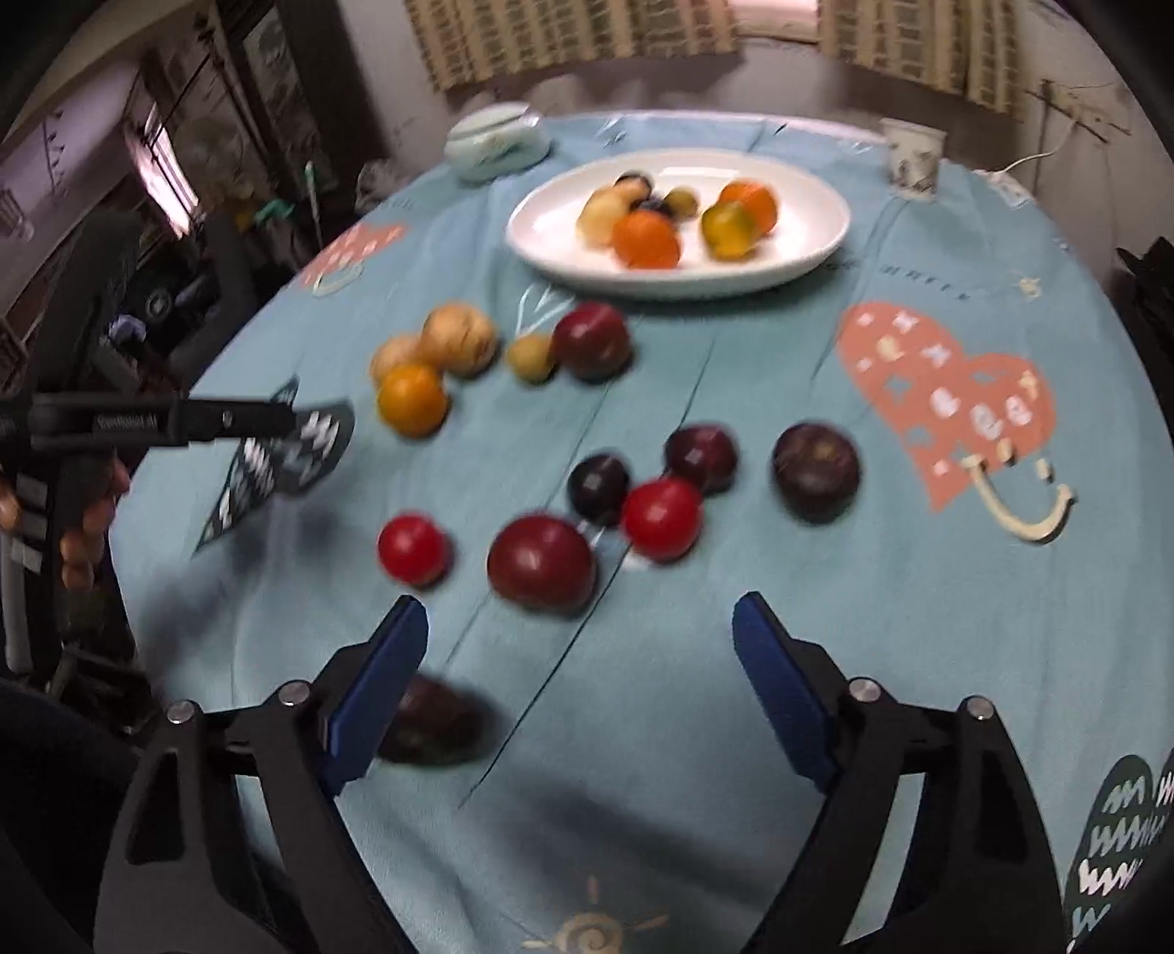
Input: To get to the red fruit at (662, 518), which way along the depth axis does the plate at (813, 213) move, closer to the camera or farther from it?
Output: closer
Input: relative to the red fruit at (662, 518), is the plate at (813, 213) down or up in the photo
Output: up
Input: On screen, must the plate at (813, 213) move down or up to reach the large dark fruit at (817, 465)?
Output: down
